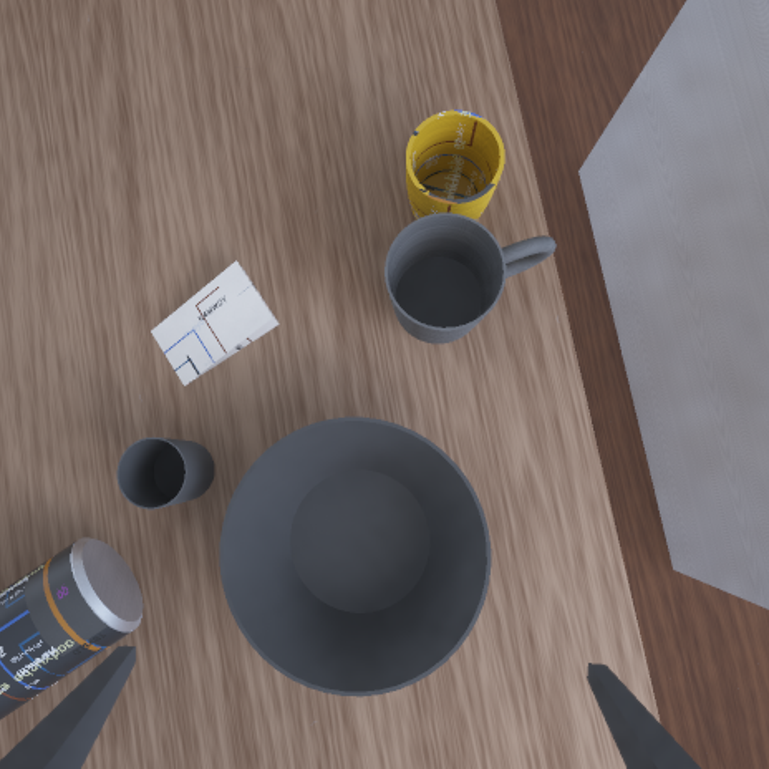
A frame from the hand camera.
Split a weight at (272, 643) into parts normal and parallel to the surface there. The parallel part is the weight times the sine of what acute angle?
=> 65°
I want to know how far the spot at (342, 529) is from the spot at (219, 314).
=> 7 inches
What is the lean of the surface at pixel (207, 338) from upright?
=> 73°
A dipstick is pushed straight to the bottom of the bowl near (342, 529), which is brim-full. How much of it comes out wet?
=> 2 inches
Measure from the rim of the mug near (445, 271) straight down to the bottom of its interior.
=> 3 inches
